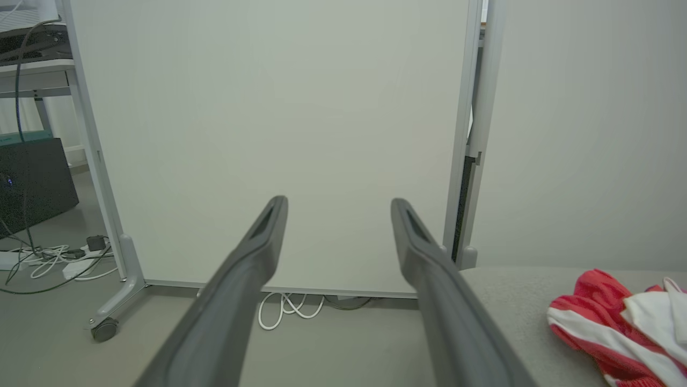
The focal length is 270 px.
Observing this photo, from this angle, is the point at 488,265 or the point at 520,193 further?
the point at 488,265

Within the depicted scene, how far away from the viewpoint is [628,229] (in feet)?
2.14

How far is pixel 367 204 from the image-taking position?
0.71 metres

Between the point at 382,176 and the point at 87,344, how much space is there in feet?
3.12

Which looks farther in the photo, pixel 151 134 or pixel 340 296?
pixel 340 296

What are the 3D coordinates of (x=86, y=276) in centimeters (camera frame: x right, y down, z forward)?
(-100.9, 33.1, 101.0)

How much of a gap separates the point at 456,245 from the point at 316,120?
0.52 metres

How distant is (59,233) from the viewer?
1405 millimetres

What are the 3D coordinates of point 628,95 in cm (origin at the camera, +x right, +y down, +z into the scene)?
(64.8, -21.8, 55.1)

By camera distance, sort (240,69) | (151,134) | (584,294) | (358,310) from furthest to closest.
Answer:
(358,310)
(151,134)
(240,69)
(584,294)

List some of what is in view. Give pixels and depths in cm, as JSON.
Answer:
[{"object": "red clothing", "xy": [601, 317], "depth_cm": 26.1}]

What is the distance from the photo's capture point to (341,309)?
84.6cm

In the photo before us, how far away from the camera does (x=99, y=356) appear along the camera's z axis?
675 mm

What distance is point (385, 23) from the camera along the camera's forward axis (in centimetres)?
56.8

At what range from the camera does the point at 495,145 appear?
0.63m

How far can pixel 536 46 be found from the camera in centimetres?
54.8

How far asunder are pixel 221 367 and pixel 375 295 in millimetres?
812

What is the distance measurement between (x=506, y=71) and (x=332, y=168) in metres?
0.46
